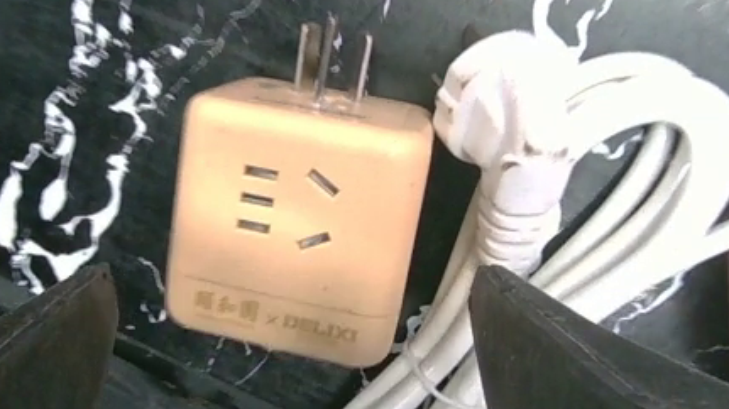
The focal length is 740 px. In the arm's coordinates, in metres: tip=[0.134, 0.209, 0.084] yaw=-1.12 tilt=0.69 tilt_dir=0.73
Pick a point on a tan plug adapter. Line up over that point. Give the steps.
Tan plug adapter: at (301, 154)
Spot straight below the gripper: (311, 252)
Offset right in the picture ≈ -0.002 m
Offset up in the picture ≈ 0.023 m
Picture right, in the arm's axes = (cos(yaw), sin(yaw)) = (cos(-1.12), sin(-1.12)) = (0.436, -0.900)
Picture up, in the arm's axes = (-sin(yaw), cos(yaw)) = (0.900, 0.436)
Move = offset right × picture right + offset up × picture up = -0.002 × (0.436, -0.900) + 0.023 × (0.900, 0.436) = (0.020, 0.012) m
Target = tip + move = (0.134, 0.209) + (0.020, 0.012) = (0.154, 0.221) m
Distance to move = √(0.020² + 0.012²) = 0.023 m
Lined up already (within 0.02 m)? 0.023 ≥ 0.02, so no
